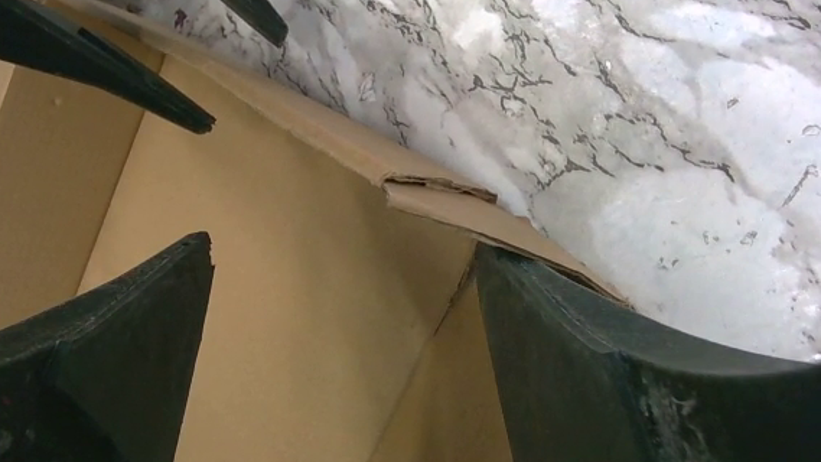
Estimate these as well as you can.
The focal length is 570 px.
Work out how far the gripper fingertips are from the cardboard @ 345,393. 79 mm
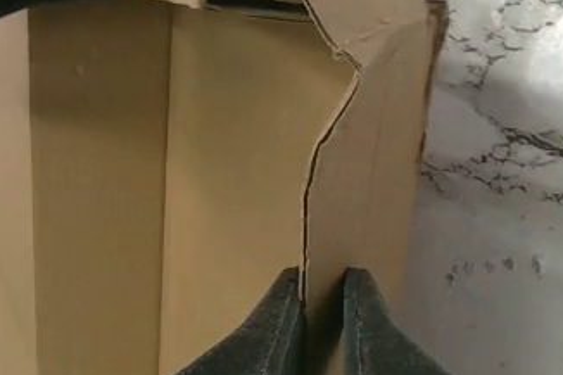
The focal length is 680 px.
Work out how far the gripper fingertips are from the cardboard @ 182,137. 175 mm
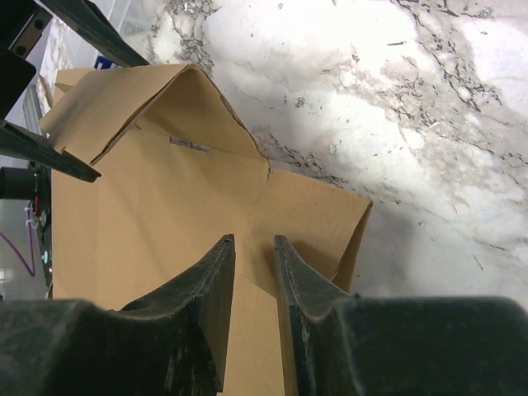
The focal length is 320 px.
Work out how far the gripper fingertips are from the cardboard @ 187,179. 113 mm
